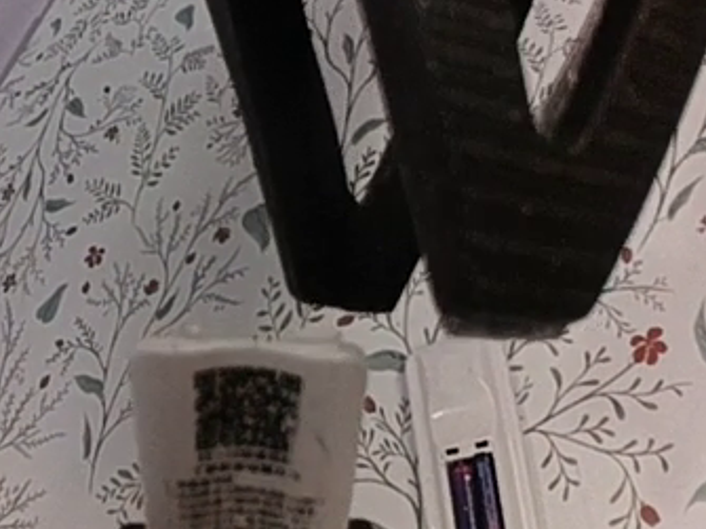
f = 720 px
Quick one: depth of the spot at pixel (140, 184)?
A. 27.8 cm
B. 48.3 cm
B

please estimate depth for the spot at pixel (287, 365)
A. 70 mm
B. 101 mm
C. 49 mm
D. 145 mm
A

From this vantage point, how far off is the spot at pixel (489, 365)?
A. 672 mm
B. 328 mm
B

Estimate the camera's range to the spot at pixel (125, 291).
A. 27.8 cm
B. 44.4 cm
B

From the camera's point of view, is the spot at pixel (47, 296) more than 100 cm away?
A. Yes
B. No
B

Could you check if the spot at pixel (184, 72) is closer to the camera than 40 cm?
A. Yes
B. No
B

